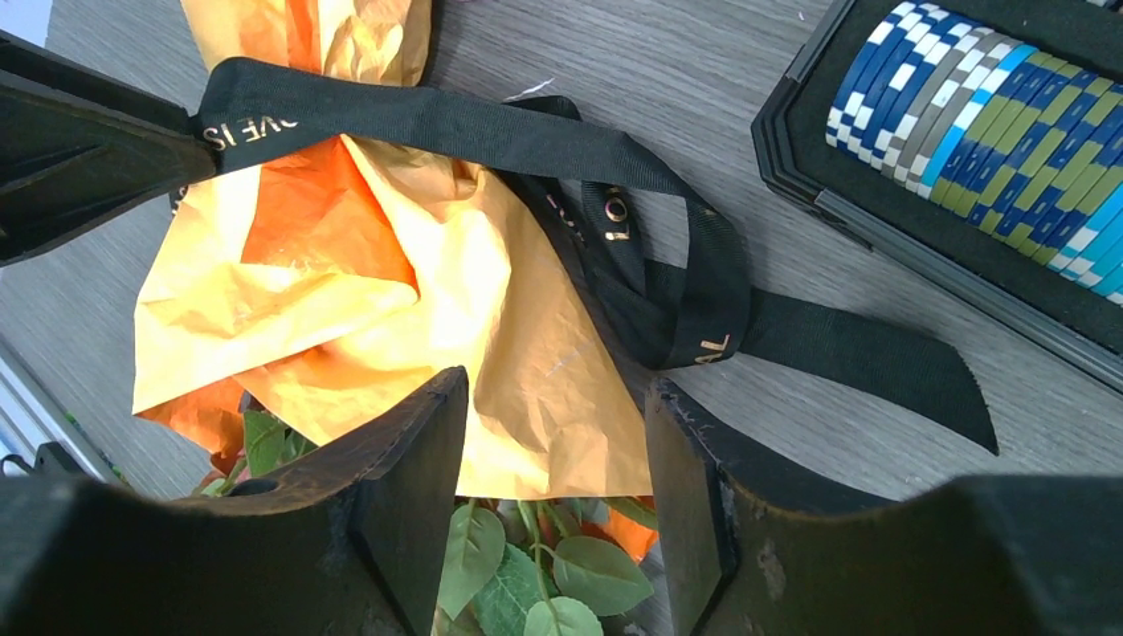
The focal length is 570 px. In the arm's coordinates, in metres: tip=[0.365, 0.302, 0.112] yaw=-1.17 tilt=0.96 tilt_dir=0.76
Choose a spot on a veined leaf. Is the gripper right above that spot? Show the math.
Veined leaf: pixel (597, 577)
Where the gripper would land: (655, 360)
Gap right in the picture ≈ -0.020 m
Gap up in the picture ≈ -0.085 m
Picture right, in the arm's axes = (cos(yaw), sin(yaw)) = (cos(-1.17), sin(-1.17)) = (0.390, -0.921)
Picture up, in the arm's axes = (-sin(yaw), cos(yaw)) = (0.921, 0.390)
Move = gap right * picture right + gap up * picture up = -0.020 * (0.390, -0.921) + (-0.085) * (0.921, 0.390) = (-0.086, -0.015) m
New position = tip + move = (0.365, 0.302) + (-0.086, -0.015) = (0.279, 0.287) m
Distance to move = sqrt((-0.086)^2 + (-0.015)^2) = 0.087 m
Lined up (within 0.02 m)? 0.087 >= 0.02, so no
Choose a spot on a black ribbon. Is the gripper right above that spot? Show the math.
Black ribbon: pixel (691, 317)
Where the gripper would land: (655, 360)
Gap right in the picture ≈ 0.016 m
Gap up in the picture ≈ 0.017 m
Picture right, in the arm's axes = (cos(yaw), sin(yaw)) = (cos(-1.17), sin(-1.17)) = (0.390, -0.921)
Picture up, in the arm's axes = (-sin(yaw), cos(yaw)) = (0.921, 0.390)
Move = gap right * picture right + gap up * picture up = 0.016 * (0.390, -0.921) + 0.017 * (0.921, 0.390) = (0.022, -0.008) m
New position = tip + move = (0.365, 0.302) + (0.022, -0.008) = (0.387, 0.294) m
Distance to move = sqrt(0.022^2 + (-0.008)^2) = 0.023 m
Lined up (within 0.02 m)? 0.023 >= 0.02, so no
